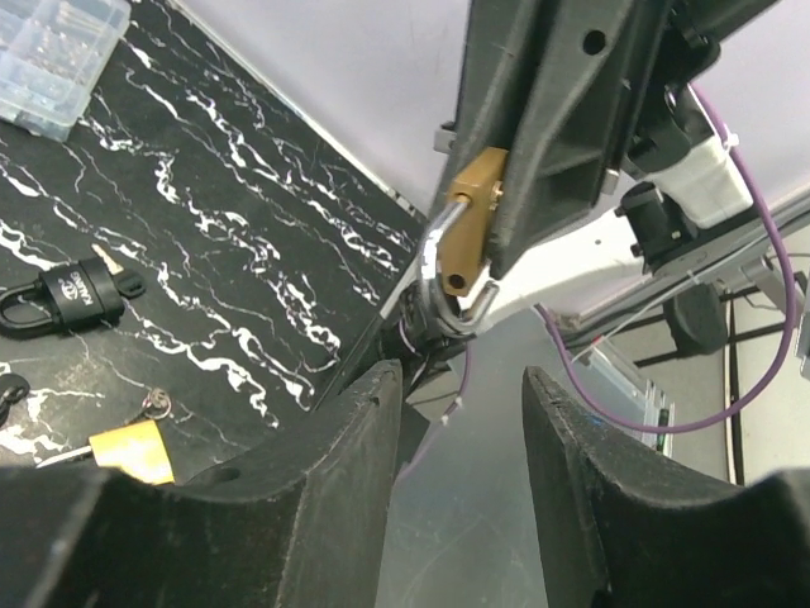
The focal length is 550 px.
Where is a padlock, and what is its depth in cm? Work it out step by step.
Pixel: (72, 290)
Edge pixels: (50, 269), (61, 331)
Size in pixels = √((61 - 50)² + (331 - 269)²) = 63 px
Physical size ≈ 5.3 cm
Depth = focal length · physical size / size in pixels = 550 · 5.3 / 63 = 46.3 cm
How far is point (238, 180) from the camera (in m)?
0.66
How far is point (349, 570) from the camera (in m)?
0.09
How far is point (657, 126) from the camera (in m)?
0.30
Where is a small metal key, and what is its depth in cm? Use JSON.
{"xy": [128, 281], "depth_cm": 52.1}
